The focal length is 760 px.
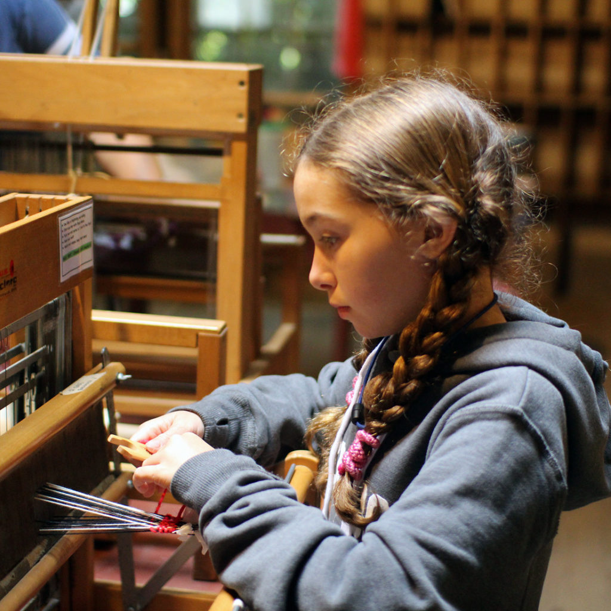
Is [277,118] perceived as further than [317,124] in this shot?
Yes

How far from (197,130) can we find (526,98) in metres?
4.47

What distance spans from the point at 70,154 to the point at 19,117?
0.39ft

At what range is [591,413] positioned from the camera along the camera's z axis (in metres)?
0.76

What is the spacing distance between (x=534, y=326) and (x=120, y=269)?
1262mm

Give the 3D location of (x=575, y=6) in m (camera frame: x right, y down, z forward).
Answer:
(1.81, -2.00, 5.10)

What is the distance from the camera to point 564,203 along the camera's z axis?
485cm

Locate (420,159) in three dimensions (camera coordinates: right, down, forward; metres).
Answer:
(0.11, -0.14, 0.74)

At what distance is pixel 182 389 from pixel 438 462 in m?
0.94

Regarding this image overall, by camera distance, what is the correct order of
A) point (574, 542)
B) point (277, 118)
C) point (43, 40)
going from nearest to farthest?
point (43, 40), point (574, 542), point (277, 118)

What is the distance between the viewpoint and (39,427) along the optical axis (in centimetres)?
80

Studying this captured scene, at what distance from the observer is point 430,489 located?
2.14 feet

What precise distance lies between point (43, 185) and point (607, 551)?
1689 millimetres

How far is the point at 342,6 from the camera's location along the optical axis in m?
3.52

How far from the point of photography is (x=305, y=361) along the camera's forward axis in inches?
133

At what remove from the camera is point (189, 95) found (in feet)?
4.32

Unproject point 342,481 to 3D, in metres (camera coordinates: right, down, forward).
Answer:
(0.04, 0.19, 0.84)

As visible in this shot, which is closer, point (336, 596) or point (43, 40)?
point (336, 596)

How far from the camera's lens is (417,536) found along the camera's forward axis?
634 millimetres

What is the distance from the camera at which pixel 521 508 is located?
0.66 meters

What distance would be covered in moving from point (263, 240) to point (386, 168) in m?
1.09

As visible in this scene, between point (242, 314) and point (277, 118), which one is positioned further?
point (277, 118)

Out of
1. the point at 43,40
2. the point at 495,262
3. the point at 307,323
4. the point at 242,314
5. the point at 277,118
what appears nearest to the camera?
the point at 495,262
